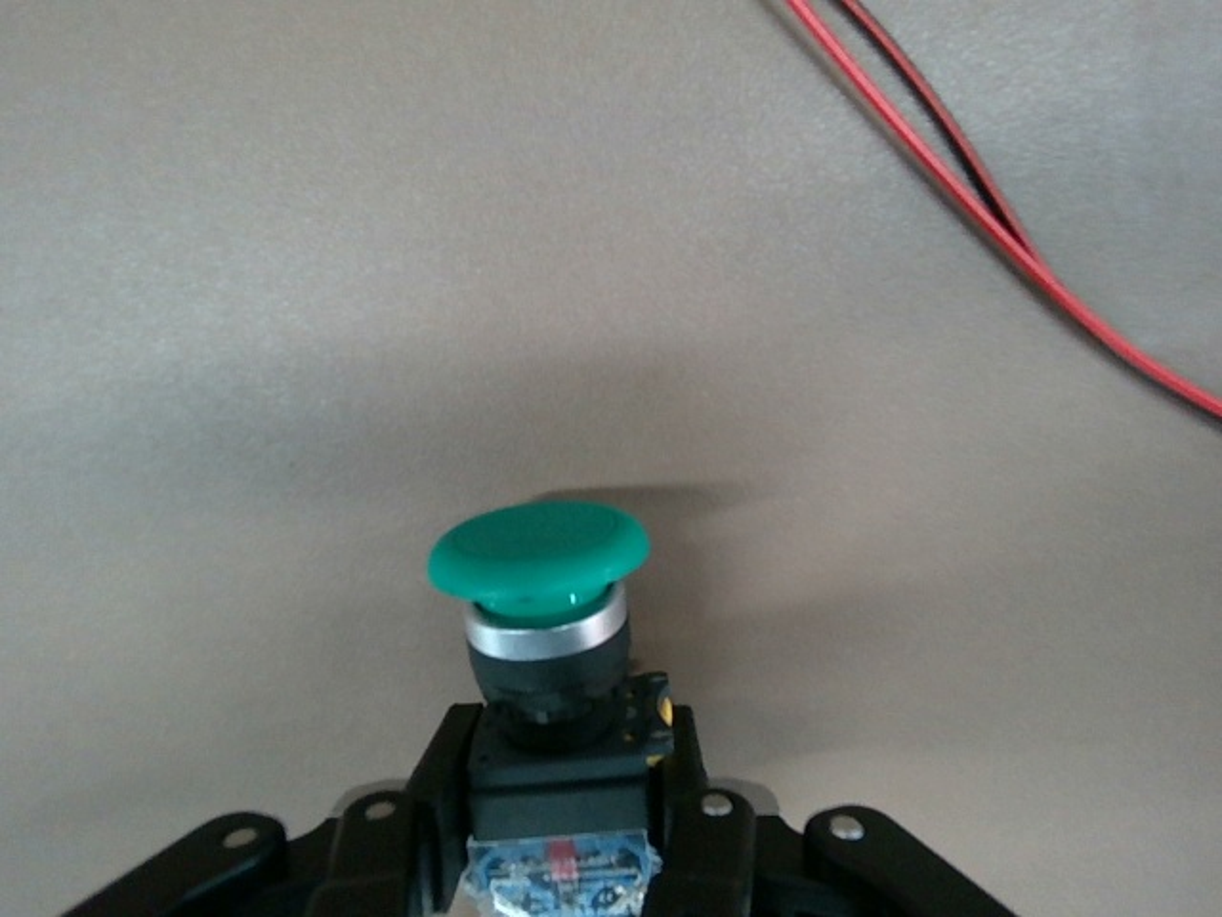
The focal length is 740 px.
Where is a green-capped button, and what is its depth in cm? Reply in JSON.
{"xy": [537, 564], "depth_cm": 12.5}
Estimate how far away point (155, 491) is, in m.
0.155
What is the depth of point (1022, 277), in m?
0.132
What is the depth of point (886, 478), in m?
0.143
